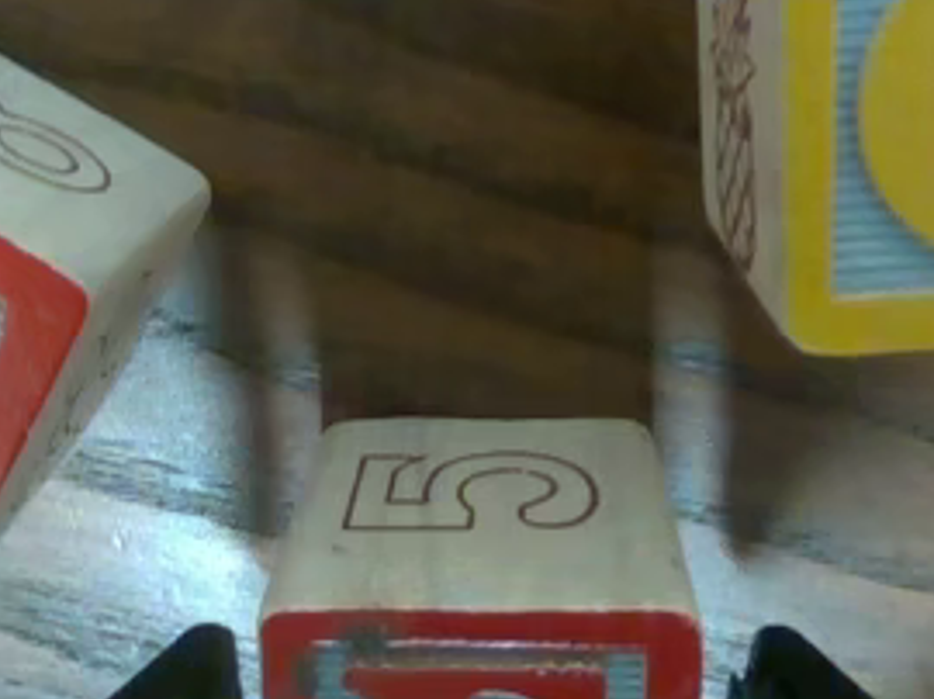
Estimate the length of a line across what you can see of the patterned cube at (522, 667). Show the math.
True size ≈ 2.9 cm
Endpoints: (264, 667), (700, 667)
Size in pixels = 700 - 264 = 436 px
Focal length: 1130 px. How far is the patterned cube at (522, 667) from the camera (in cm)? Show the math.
Distance from the camera = focal length × true size / size in pixels = 1130 × 2.9 / 436 = 7.5 cm
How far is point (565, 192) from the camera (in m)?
0.096
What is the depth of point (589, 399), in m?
0.102
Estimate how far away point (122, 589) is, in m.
0.110
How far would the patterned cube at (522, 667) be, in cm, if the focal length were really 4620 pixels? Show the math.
Distance from the camera = focal length × true size / size in pixels = 4620 × 2.9 / 436 = 30.7 cm
